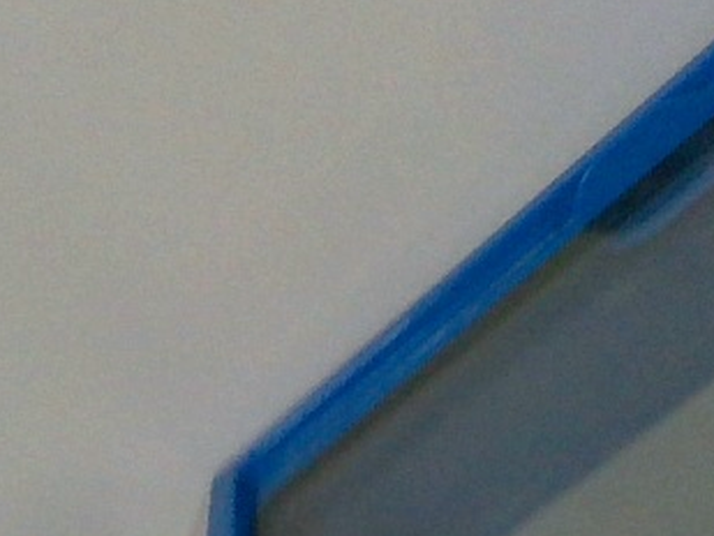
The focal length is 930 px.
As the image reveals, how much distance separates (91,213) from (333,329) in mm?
136

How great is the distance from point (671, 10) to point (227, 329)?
257 mm

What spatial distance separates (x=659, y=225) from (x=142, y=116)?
0.773 ft

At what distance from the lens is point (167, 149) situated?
0.430m

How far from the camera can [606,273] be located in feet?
1.404

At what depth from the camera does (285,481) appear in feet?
1.498

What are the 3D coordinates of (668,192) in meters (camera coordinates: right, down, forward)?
(0.137, -0.032, 0.433)

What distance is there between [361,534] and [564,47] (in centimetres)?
24.5

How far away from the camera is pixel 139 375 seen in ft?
1.518

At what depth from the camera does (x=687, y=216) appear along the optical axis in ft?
1.378

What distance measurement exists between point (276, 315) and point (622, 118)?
193mm

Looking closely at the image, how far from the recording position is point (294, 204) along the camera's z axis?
452mm

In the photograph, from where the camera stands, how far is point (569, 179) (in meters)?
0.459

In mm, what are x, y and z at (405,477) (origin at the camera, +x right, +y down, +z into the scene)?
(22, 97, 424)

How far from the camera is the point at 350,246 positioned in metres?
0.466

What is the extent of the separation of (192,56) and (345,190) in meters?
0.096

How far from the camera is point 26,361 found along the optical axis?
1.463ft

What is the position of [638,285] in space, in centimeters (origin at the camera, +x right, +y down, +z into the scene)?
(12.0, 0.9, 41.5)
